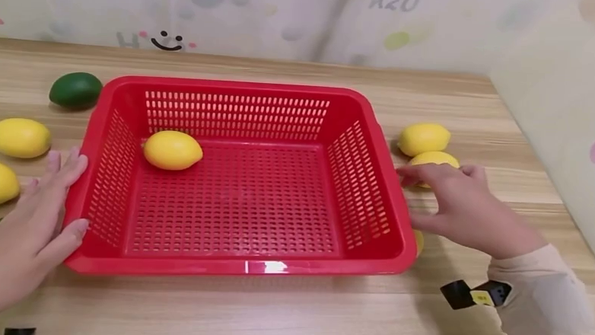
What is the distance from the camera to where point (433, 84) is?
71.7 centimetres

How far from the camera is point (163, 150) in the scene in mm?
444

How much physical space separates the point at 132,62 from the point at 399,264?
521mm

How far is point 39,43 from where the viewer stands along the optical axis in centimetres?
55.1

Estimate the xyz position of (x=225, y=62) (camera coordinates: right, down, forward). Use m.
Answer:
(-0.130, -0.212, 0.637)

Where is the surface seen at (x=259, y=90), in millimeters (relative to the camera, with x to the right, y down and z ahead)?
(-51, -114, 475)

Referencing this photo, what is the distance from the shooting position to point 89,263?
1.284ft

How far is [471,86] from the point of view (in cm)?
73.4

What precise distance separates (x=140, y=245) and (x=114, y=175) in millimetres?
98

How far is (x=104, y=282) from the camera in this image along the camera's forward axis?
1.292ft

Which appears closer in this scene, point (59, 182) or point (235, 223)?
point (59, 182)

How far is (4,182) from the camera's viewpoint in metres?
0.38

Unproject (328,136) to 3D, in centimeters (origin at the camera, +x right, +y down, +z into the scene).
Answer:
(4.5, -5.1, 54.9)

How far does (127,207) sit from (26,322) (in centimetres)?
16.0

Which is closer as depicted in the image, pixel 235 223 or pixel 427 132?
pixel 235 223

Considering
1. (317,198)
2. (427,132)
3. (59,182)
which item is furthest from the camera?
(427,132)

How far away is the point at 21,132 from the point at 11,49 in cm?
23.8

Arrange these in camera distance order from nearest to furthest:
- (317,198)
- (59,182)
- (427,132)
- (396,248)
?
(59,182)
(396,248)
(317,198)
(427,132)

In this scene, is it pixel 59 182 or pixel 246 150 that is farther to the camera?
pixel 246 150

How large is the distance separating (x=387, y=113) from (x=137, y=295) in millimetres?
481

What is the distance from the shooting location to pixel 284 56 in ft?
2.14

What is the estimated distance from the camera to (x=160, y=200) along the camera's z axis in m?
0.46

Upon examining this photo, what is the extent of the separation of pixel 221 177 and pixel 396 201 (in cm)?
22.5
